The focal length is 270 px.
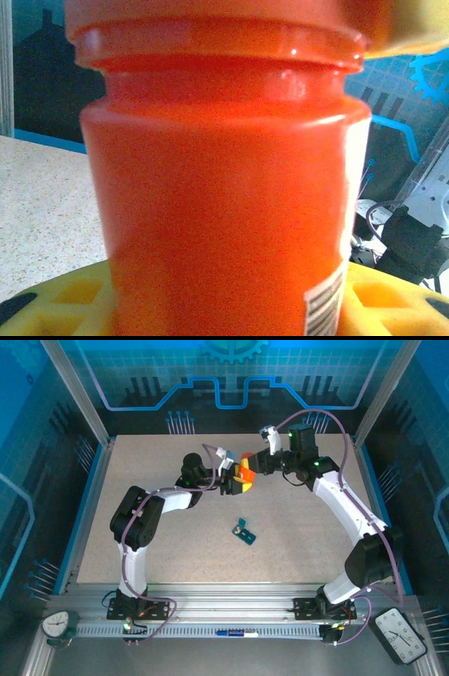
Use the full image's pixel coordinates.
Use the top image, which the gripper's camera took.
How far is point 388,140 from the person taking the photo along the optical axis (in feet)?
2.26

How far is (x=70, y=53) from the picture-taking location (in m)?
0.56

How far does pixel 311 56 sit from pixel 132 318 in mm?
62

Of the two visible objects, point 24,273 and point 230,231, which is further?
point 24,273

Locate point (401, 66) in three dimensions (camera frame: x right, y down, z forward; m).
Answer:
(0.405, -0.231, 0.617)

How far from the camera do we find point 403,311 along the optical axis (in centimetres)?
5.8

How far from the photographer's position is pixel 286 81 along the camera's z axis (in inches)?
1.81

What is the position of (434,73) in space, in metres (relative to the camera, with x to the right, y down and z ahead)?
(0.489, -0.220, 0.628)

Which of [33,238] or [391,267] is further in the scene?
[391,267]

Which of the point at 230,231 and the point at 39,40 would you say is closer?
the point at 230,231

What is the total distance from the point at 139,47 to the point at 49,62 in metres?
0.66

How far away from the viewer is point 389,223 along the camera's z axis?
0.41m

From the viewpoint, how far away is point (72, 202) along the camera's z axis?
1.422 feet

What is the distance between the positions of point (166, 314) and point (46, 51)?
666 mm

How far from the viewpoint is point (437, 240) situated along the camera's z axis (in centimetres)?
35.9

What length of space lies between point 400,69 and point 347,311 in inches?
28.40

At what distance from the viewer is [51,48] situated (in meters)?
0.55
